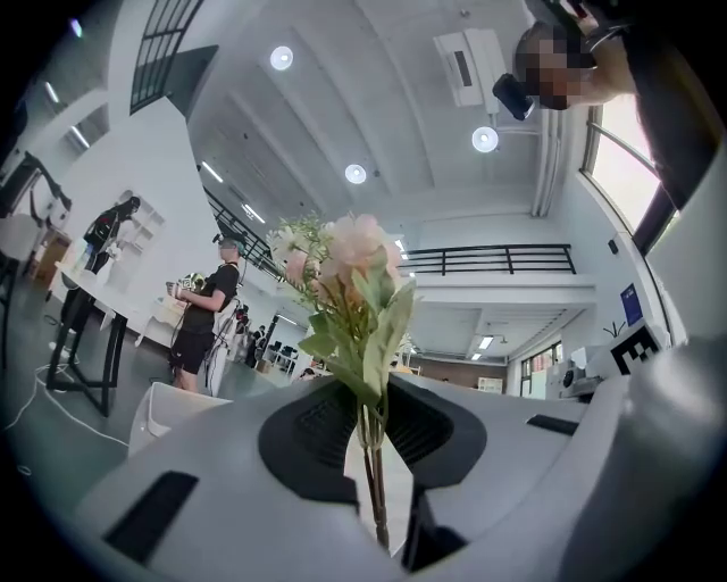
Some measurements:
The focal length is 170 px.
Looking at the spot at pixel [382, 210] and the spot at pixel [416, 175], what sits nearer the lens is the spot at pixel [416, 175].
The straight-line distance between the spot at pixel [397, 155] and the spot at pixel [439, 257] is 2.88 metres.
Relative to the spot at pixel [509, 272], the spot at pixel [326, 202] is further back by 3.23 metres.
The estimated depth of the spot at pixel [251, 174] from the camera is 4.68 metres.
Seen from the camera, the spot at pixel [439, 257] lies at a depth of 3.14 metres.
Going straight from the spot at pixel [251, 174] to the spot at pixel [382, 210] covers 4.77 metres.
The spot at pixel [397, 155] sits 3.64 metres from the camera.
